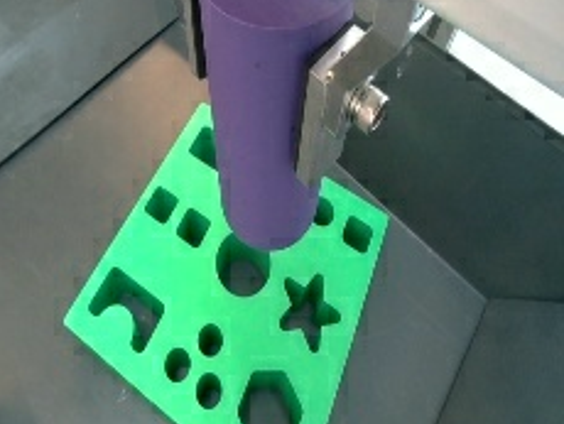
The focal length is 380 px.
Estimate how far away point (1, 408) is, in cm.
35.1
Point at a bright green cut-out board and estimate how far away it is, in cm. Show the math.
Location: (172, 253)
Endpoints: (120, 232), (344, 367)
Size in pixels = sqrt((344 - 120)^2 + (367 - 232)^2) = 262 px
Physical size ≈ 22.9 cm
Depth = focal length * physical size / size in pixels = 380 * 22.9 / 262 = 33.2 cm
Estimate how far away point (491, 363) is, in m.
0.360
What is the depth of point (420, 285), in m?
0.416
